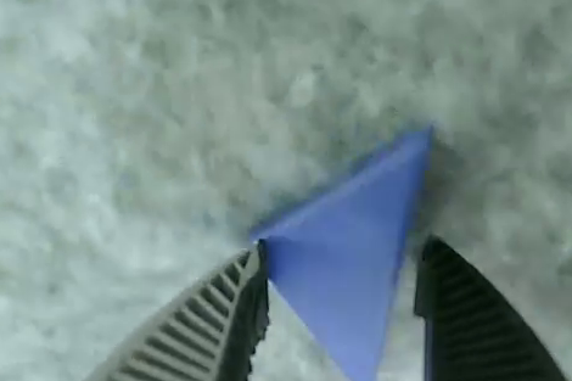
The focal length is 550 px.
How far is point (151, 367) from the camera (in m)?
0.089
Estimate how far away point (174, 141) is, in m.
0.116
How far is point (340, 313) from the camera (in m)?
0.124
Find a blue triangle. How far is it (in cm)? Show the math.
Location: (352, 220)
Opposite edges: (259, 227), (401, 262)
Apparent size = √((401 − 259)² + (262 − 227)²) = 146 px
True size ≈ 3.2 cm
Distance = focal length × true size / apparent size = 550 × 3.2 / 146 = 12.1 cm
